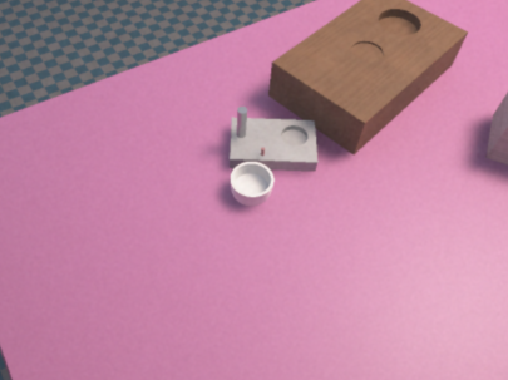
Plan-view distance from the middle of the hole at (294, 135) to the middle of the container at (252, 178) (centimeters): 8.1
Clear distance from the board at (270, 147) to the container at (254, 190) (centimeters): 0.6
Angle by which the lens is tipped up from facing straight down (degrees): 35
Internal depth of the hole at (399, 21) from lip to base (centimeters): 1.2
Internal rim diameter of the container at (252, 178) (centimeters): 4.0
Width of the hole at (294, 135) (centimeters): 3.1
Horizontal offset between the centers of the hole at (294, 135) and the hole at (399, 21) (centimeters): 21.0
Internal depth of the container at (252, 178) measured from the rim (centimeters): 1.6
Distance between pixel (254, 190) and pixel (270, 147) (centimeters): 5.4
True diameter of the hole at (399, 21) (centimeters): 5.3
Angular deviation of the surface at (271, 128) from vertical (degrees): 90
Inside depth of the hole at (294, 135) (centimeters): 0.7
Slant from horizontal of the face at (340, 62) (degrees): 0
